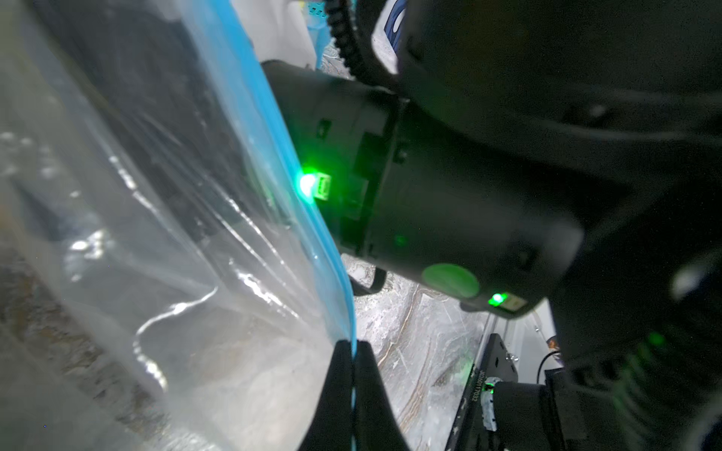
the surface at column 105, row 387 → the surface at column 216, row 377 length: 46 mm
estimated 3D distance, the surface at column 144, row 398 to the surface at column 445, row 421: 261 mm
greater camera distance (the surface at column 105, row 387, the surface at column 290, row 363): the surface at column 290, row 363
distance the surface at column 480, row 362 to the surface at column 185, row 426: 342 mm
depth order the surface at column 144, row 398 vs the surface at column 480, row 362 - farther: the surface at column 480, row 362
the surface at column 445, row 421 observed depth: 256 mm
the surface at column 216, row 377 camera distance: 142 mm
